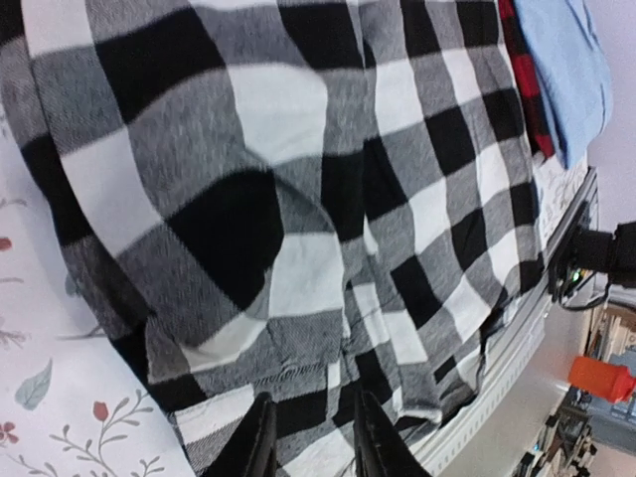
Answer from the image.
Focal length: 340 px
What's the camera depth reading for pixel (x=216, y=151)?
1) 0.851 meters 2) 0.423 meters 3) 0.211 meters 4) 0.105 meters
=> 4) 0.105 meters
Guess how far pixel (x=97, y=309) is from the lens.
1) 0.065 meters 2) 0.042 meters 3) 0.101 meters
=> 3) 0.101 meters
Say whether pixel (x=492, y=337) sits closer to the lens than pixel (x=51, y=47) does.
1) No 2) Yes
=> 1) No
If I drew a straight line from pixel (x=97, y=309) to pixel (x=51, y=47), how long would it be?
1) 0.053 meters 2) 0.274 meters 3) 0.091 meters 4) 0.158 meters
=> 3) 0.091 meters
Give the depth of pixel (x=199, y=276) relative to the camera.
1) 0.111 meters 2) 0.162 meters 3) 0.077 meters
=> 1) 0.111 meters
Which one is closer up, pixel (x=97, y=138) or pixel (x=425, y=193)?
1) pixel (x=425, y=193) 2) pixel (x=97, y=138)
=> 2) pixel (x=97, y=138)
